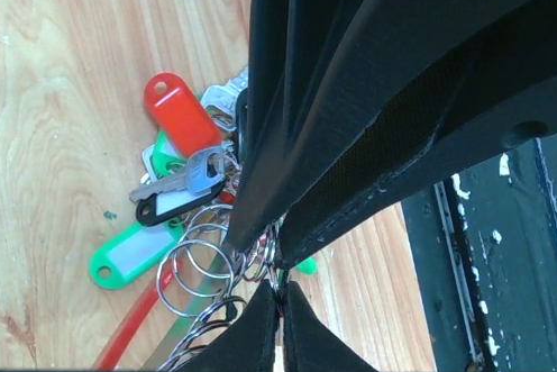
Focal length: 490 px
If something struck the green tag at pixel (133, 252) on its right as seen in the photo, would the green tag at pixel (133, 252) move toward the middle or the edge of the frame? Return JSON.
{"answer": "the edge"}
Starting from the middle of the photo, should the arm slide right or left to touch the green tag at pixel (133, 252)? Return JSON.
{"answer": "left"}
